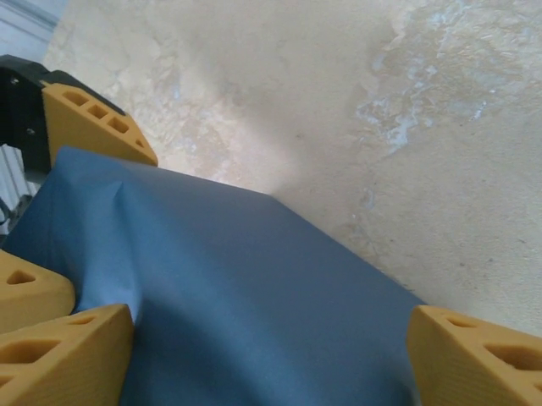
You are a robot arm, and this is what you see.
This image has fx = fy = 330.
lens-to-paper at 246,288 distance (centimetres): 9.1
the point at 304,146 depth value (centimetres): 24.1
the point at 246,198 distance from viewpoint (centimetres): 19.0
